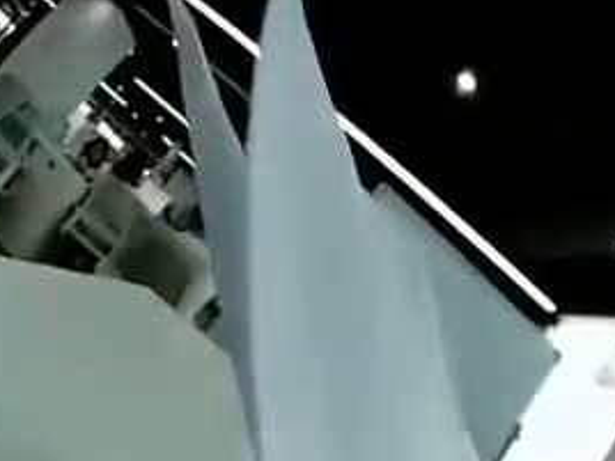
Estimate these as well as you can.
| point (437, 246) depth | 142cm. |
| point (83, 322) compared to point (196, 349), nearer | Point (83, 322). |
| point (88, 186)/point (95, 88) closer to camera | Point (88, 186). |
| point (95, 88)–point (196, 349) distance | 690cm. |
| point (437, 246) → point (60, 283) length | 115cm. |
| point (60, 283) depth estimate | 49cm. |
